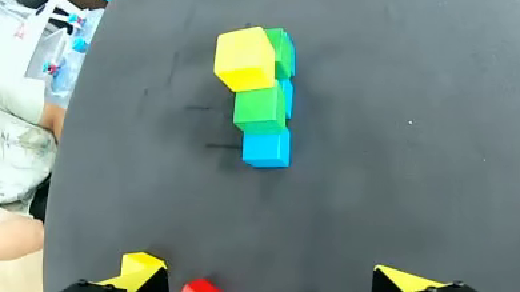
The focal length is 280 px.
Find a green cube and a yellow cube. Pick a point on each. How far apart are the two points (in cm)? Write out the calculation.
Green cube: at (278, 38), depth: about 18.9 cm
Yellow cube: at (246, 51), depth: about 16.0 cm
Offset in the image plane: about 3.1 cm
Depth offset = 18.9 - 16.0 = 2.9 cm
Straight-line distance = sqrt(offset in the image plane^2 + depth offset^2) = sqrt(3.1^2 + 2.9^2) = 4.2 cm
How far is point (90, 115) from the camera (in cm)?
32.7
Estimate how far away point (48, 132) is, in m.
0.56
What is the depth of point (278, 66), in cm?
19.1
